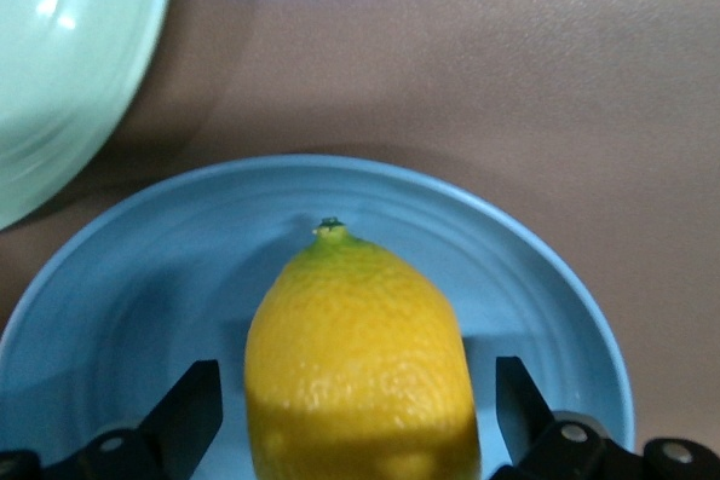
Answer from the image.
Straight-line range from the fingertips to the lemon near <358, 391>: 65 millimetres.
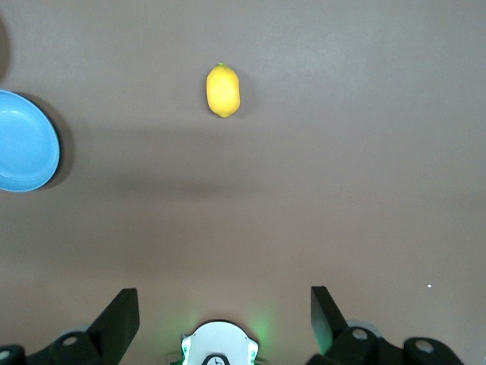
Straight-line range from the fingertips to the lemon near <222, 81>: 387 millimetres.
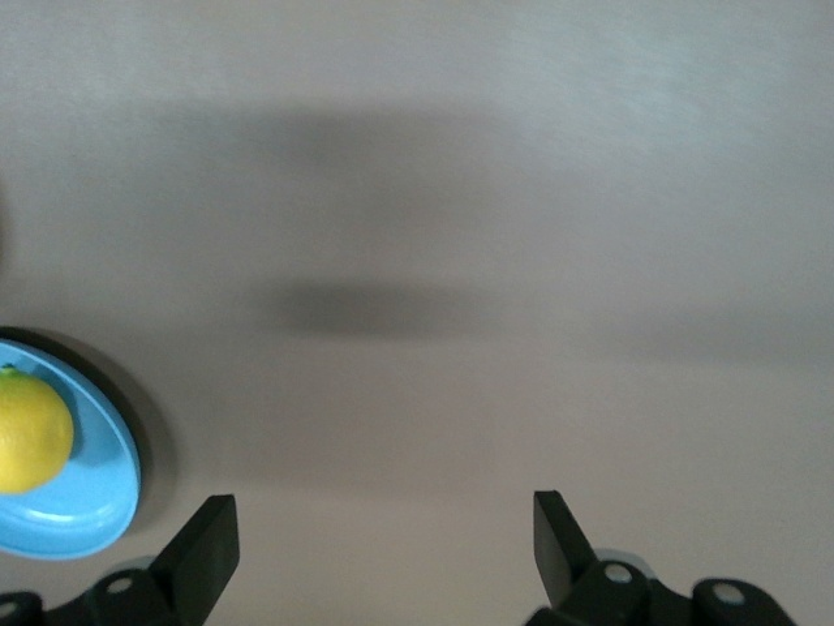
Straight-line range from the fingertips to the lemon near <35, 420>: 303 millimetres.
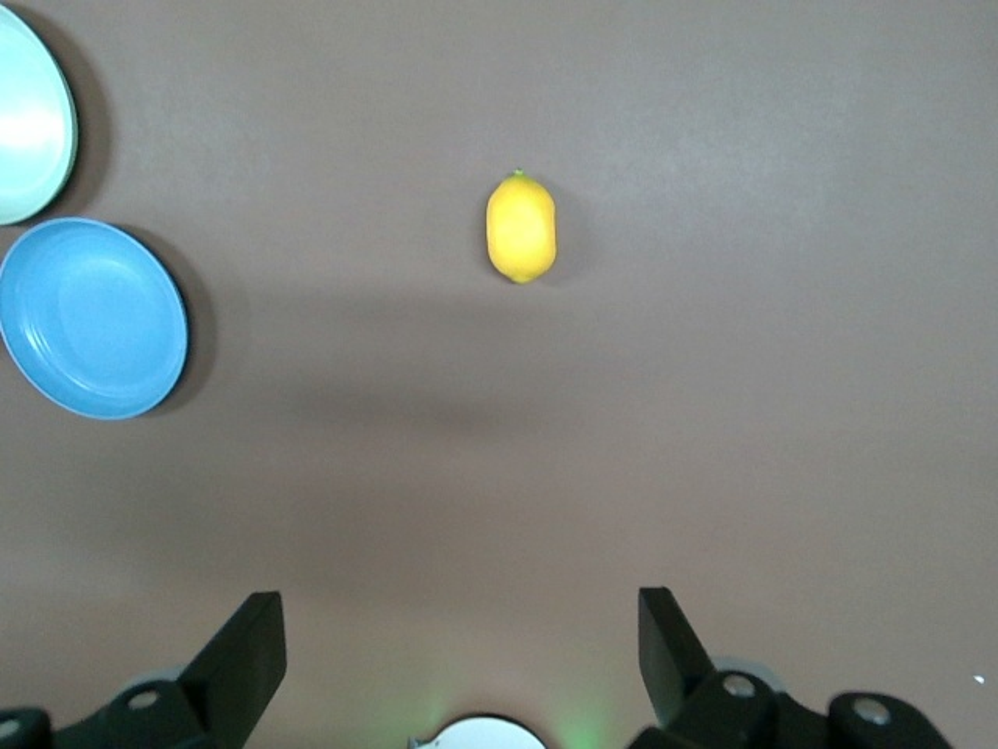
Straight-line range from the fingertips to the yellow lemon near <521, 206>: 360 millimetres.
